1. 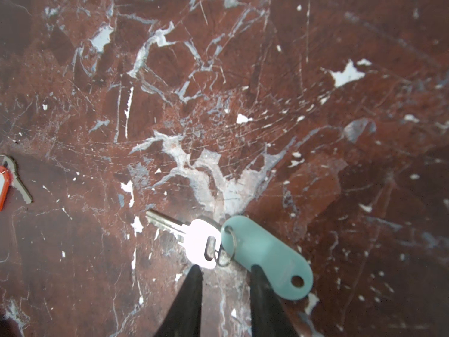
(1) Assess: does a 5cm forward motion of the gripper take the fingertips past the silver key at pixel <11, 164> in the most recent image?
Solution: No
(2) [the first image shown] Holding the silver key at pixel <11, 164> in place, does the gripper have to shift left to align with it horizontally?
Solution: Yes
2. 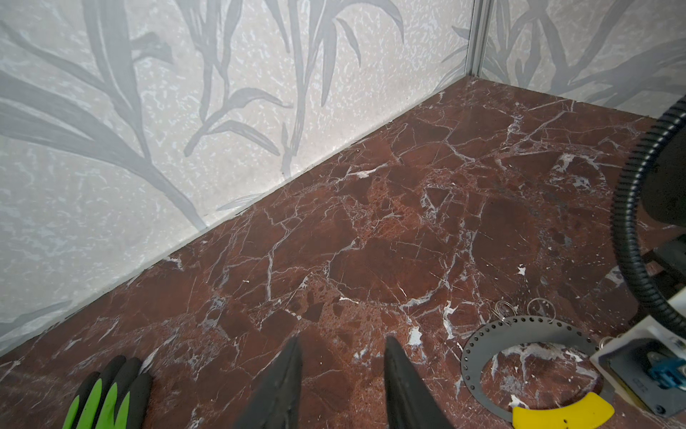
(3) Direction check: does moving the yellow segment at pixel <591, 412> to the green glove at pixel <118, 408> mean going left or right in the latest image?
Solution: left
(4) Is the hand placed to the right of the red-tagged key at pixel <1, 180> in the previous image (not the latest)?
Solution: Yes
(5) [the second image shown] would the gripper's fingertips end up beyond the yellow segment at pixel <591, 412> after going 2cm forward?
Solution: No
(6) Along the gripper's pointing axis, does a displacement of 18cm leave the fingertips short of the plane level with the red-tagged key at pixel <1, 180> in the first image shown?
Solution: No
